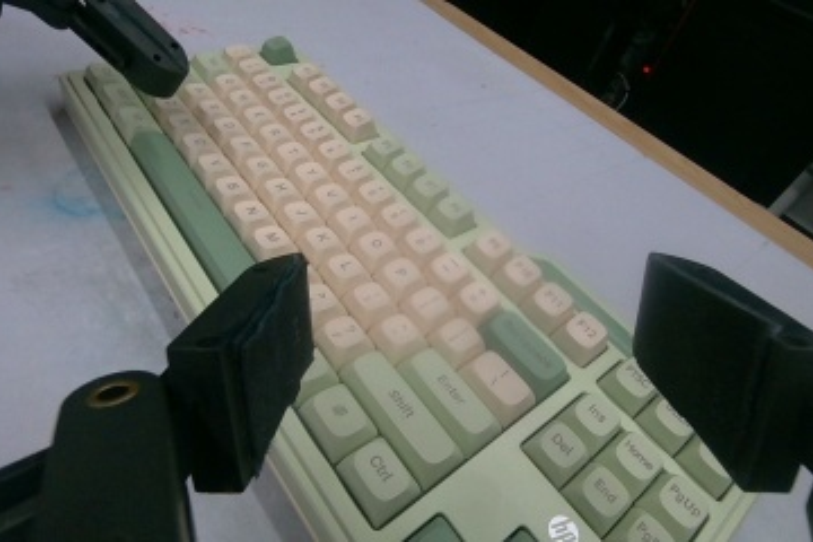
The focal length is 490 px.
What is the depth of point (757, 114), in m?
1.49
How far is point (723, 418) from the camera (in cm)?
7.9
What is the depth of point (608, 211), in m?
0.35
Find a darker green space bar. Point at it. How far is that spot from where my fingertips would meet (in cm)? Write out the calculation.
Where the fingertips would meet: at (473, 308), depth ~ 11.2 cm
Darker green space bar: at (211, 238), depth ~ 20.1 cm
Ahead = object depth - fingertip depth = 20.1 - 11.2 = 8.9 cm
Right of the fingertips ~ -10.0 cm
Down from the fingertips ~ -2.2 cm
Straight-line distance = sqrt(ahead**2 + right**2 + down**2) = sqrt(8.9**2 + (-10.0)**2 + (-2.2)**2) = 13.6 cm
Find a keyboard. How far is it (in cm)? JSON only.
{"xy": [479, 425], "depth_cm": 16.8}
